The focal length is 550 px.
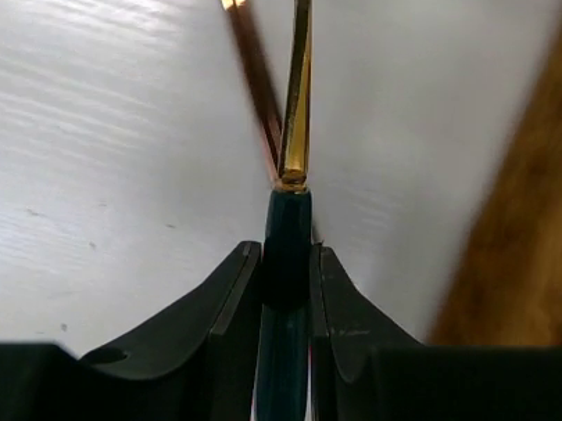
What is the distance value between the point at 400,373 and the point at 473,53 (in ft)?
0.68

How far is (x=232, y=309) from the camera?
0.10 meters

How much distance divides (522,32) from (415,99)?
0.05 metres

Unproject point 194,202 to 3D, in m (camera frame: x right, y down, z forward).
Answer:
(-0.034, -0.003, 0.219)

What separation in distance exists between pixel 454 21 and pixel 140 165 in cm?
13.4

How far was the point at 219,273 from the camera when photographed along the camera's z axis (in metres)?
0.12

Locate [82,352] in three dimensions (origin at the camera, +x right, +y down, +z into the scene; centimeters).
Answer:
(-8.3, 6.0, 23.3)

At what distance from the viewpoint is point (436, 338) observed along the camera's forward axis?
241 millimetres

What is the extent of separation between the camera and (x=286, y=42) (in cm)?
20.4

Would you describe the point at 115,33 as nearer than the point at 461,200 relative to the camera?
Yes

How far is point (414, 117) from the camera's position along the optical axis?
0.716 ft

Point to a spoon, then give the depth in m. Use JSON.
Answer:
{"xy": [301, 65], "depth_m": 0.134}

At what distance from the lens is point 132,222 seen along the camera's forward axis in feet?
0.72

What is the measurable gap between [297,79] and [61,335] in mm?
158

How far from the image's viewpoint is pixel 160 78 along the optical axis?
203mm

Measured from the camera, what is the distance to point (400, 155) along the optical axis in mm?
223

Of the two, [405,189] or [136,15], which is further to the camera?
[405,189]

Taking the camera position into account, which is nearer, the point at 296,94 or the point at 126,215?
the point at 296,94
